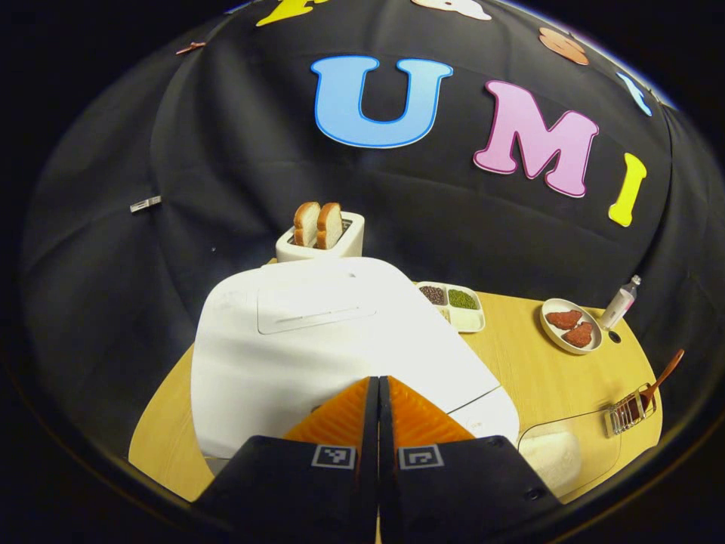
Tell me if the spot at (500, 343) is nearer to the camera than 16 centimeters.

no

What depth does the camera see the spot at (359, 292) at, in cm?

about 24.1 centimeters

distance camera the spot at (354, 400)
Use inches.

about 4.5 inches

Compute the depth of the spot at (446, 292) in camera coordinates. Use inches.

about 20.6 inches

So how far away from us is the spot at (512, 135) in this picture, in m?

about 0.392 meters

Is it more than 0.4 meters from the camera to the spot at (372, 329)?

no

